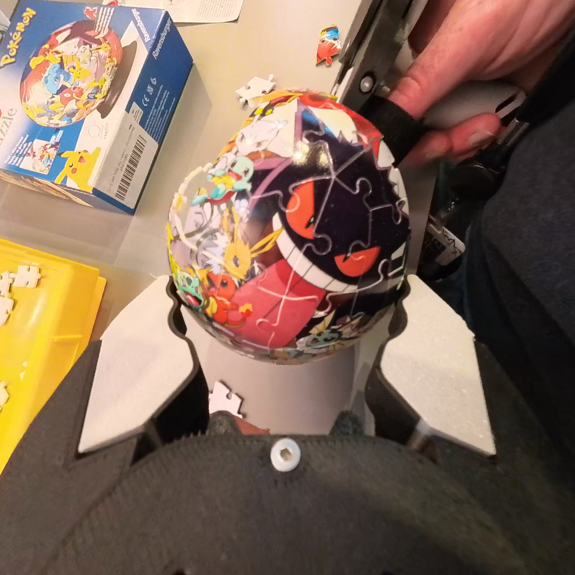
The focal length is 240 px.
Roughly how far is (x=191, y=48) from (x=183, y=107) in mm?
79

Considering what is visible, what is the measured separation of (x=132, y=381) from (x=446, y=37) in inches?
7.73

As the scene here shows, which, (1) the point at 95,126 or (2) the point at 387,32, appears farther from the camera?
(1) the point at 95,126

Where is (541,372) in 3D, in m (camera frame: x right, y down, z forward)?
(0.143, 0.048, 0.136)

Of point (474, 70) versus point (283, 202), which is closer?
point (283, 202)

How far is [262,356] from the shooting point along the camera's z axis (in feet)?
0.340

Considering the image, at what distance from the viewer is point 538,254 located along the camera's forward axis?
0.391 ft

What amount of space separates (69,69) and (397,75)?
313 millimetres

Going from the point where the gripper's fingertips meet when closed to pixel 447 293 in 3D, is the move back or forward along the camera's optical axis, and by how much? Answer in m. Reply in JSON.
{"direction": "forward", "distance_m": 0.086}

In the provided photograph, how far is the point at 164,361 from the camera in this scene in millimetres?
73

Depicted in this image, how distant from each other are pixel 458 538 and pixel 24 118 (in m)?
0.411

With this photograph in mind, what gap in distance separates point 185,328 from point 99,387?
4.1cm

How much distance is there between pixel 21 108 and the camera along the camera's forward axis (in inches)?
9.58

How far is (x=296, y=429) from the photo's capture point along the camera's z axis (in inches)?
7.67

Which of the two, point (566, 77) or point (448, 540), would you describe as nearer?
point (448, 540)

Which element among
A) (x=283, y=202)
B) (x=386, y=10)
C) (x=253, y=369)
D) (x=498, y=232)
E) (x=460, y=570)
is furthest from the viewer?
(x=253, y=369)

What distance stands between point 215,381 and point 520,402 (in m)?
0.200

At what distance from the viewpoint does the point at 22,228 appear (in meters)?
0.290

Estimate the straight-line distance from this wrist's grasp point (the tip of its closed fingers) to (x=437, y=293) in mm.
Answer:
182

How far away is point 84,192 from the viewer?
0.725 feet

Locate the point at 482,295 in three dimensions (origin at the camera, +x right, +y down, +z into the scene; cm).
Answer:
(14.3, 0.6, 17.7)

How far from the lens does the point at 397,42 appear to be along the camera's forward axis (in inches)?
4.37

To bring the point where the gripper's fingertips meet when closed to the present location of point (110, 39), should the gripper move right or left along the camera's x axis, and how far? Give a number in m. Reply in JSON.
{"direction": "left", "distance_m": 0.173}

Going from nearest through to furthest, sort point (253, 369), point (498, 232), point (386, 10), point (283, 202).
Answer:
1. point (283, 202)
2. point (386, 10)
3. point (498, 232)
4. point (253, 369)

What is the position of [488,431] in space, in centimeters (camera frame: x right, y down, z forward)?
(4.7, 3.4, 5.6)

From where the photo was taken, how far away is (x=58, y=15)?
0.832 ft

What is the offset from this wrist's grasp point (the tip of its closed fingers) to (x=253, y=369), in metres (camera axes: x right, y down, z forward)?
(-0.029, 0.082, 0.066)
